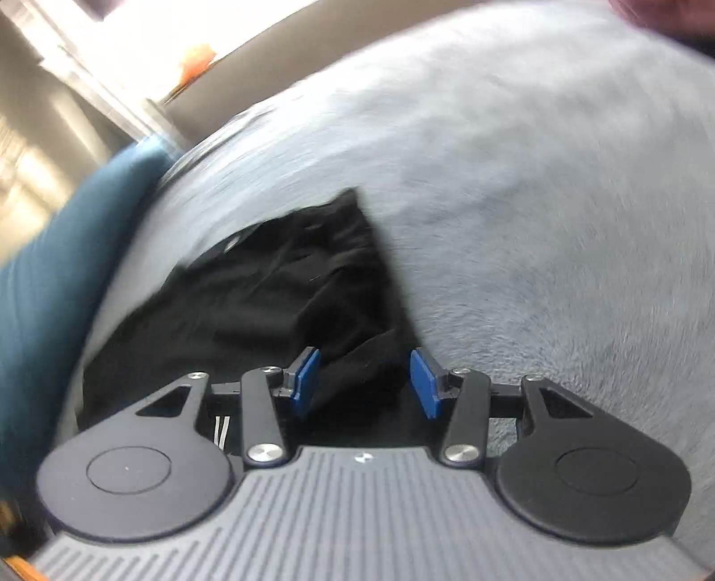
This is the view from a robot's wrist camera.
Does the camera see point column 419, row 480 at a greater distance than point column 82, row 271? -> nope
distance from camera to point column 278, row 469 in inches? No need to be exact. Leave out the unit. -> 2
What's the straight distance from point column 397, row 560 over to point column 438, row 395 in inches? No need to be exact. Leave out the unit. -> 2
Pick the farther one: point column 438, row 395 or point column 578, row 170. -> point column 578, row 170
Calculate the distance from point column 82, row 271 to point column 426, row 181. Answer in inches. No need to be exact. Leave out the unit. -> 26
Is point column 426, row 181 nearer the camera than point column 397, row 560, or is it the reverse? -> point column 397, row 560
